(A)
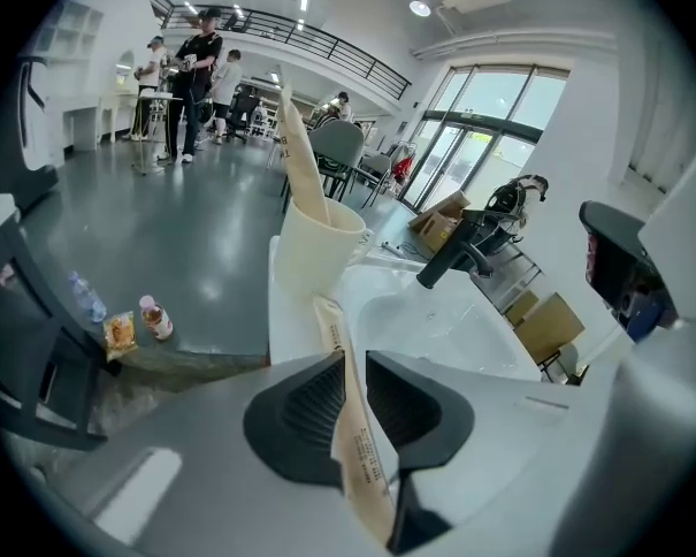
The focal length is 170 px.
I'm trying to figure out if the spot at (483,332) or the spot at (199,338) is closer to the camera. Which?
The spot at (483,332)
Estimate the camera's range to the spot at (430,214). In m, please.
2.374 m
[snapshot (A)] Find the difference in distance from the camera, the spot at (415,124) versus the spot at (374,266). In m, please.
3.342 m
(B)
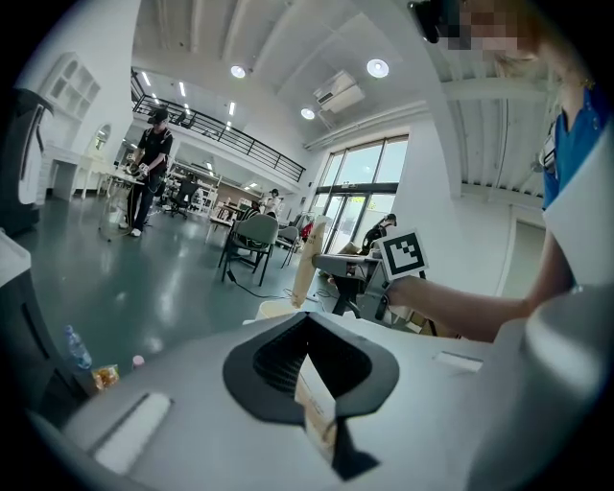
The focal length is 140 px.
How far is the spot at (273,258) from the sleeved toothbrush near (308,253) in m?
2.886 m
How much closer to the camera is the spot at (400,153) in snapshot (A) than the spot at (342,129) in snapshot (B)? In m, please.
0.765 m
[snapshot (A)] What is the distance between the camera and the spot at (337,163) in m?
1.112 m
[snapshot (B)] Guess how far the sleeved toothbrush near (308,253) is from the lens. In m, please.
0.277 m
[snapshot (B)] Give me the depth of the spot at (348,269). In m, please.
0.233 m
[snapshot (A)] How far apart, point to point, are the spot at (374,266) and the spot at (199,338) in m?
0.672 m
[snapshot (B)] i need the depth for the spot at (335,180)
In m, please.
5.052 m
